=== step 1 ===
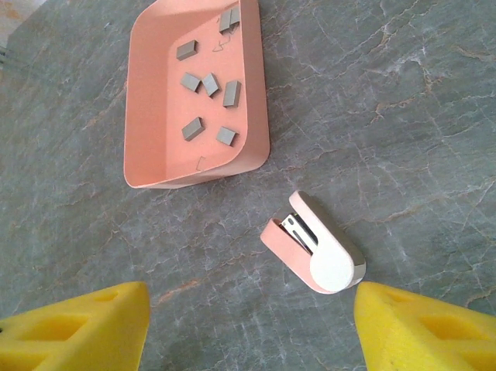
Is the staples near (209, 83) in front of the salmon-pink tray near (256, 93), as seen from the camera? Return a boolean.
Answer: false
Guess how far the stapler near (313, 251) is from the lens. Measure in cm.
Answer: The range from the camera to the stapler near (313, 251) is 18.3 centimeters.
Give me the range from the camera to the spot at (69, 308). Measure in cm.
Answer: The depth of the spot at (69, 308) is 7.2 centimeters.
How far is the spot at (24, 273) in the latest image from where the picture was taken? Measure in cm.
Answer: The distance from the camera to the spot at (24, 273) in the latest image is 42.8 centimeters.
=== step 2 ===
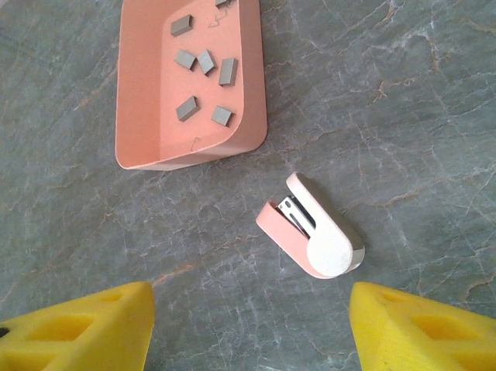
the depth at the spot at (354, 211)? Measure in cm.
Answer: The image puts the spot at (354, 211) at a depth of 18.6 centimeters.
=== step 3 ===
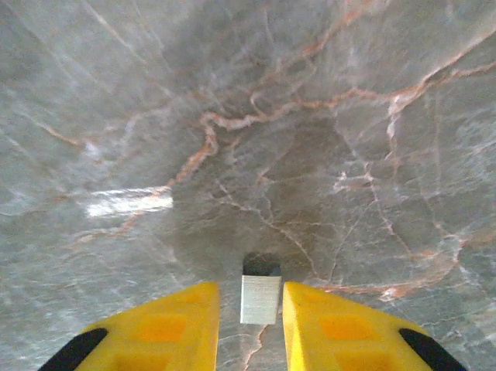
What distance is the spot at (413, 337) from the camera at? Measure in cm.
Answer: The spot at (413, 337) lies at roughly 6.0 centimeters from the camera.
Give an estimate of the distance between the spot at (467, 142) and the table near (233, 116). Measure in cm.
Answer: The distance separating the spot at (467, 142) and the table near (233, 116) is roughly 6.3 centimeters.
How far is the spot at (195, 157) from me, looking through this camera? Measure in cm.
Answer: The distance between the camera and the spot at (195, 157) comes out to 8.4 centimeters.
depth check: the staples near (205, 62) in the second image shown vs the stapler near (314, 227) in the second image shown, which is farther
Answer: From the camera's viewpoint, the farther of the staples near (205, 62) in the second image shown and the stapler near (314, 227) in the second image shown is the staples.
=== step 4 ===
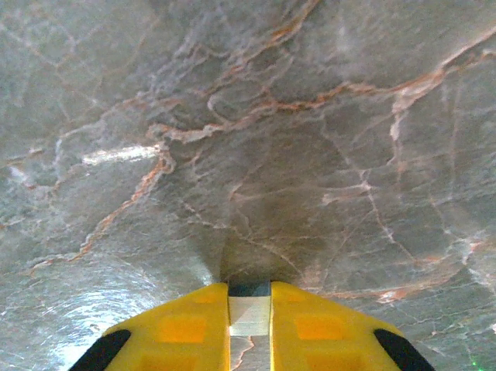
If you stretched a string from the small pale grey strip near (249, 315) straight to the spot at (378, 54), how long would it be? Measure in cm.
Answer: Measured point to point, the small pale grey strip near (249, 315) and the spot at (378, 54) are 7.5 centimeters apart.
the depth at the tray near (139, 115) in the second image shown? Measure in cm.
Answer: The tray near (139, 115) in the second image shown sits 27.6 centimeters from the camera.
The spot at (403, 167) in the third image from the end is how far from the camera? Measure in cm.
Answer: The distance between the camera and the spot at (403, 167) in the third image from the end comes out to 17.5 centimeters.
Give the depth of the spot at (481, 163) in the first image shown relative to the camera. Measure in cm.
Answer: The camera is separated from the spot at (481, 163) in the first image shown by 16.3 centimeters.
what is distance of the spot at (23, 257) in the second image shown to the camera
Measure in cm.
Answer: The spot at (23, 257) in the second image shown sits 41.3 centimeters from the camera.
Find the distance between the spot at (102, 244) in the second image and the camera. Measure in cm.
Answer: The depth of the spot at (102, 244) in the second image is 32.0 centimeters.
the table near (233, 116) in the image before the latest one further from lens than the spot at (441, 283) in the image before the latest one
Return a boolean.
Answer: false
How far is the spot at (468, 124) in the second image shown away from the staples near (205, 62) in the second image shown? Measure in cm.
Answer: A straight line from the spot at (468, 124) in the second image shown to the staples near (205, 62) in the second image shown would be 20.2 centimeters long.
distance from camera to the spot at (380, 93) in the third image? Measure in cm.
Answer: The image puts the spot at (380, 93) in the third image at a depth of 7.5 centimeters.
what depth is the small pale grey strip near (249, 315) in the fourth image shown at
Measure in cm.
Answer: The distance from the camera to the small pale grey strip near (249, 315) in the fourth image shown is 8.9 centimeters.
